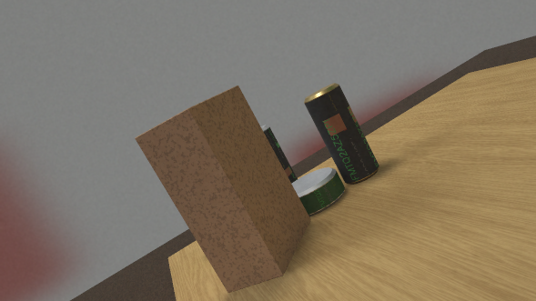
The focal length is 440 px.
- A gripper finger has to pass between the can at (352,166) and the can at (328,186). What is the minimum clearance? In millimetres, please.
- 6 mm.
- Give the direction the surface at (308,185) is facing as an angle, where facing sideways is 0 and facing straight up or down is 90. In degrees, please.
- 89 deg.
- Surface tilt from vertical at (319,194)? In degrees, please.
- 1 deg.
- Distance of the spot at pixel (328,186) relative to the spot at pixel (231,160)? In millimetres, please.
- 166 mm.
